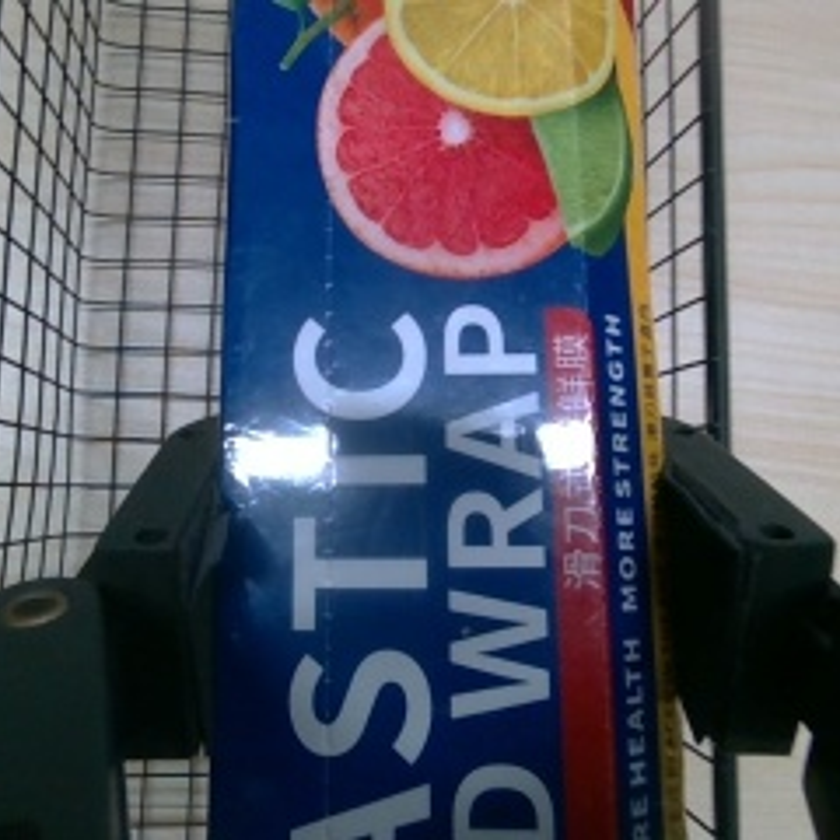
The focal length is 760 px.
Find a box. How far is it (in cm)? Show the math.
Position in the image: (446, 691)
Edge pixels: (225, 420), (656, 420)
Size in pixels = 656 - 225 = 431 px
Real size ≈ 4.8 cm
Depth = focal length · real size / size in pixels = 760 · 4.8 / 431 = 8.5 cm
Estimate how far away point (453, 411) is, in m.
0.084
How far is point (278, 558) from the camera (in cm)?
8.1
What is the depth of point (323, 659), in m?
0.079
